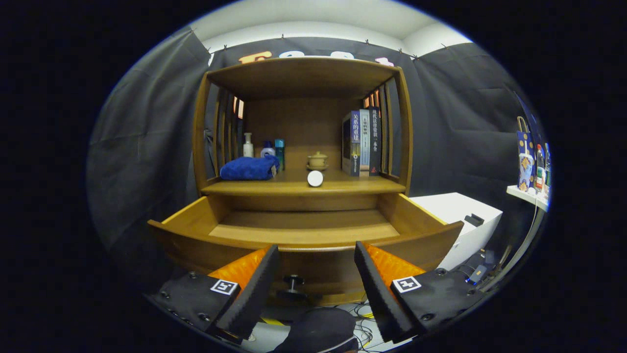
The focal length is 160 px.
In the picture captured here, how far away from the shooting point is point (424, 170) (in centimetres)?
109.0

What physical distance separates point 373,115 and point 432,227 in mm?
436

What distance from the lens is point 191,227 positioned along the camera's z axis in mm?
273

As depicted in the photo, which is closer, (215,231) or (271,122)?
(215,231)

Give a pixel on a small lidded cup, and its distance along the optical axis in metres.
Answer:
(317, 160), 0.618 metres

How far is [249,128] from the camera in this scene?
65.8cm

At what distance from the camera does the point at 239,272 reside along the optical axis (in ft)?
0.276

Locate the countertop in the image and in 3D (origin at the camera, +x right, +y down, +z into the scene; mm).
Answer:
(352,185), at (90, 8, 407)

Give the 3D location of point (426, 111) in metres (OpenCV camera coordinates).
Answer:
(0.905, -0.686, 0.968)

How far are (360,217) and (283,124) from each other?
55.0cm

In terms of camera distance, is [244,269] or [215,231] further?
[215,231]

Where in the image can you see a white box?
(460, 211)

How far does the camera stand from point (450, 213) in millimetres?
479

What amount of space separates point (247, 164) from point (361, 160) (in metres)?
0.374

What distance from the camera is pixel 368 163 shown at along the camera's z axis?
52.2 centimetres

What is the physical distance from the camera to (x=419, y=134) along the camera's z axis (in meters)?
1.012

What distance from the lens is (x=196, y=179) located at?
0.343m

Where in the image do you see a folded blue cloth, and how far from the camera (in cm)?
(249, 168), 46.0 cm

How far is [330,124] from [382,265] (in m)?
0.695

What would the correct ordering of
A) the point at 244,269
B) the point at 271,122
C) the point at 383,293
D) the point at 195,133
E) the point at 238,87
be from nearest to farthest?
the point at 383,293 < the point at 244,269 < the point at 195,133 < the point at 238,87 < the point at 271,122

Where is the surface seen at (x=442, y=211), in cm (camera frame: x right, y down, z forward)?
(51.5, 13.5, 50.4)
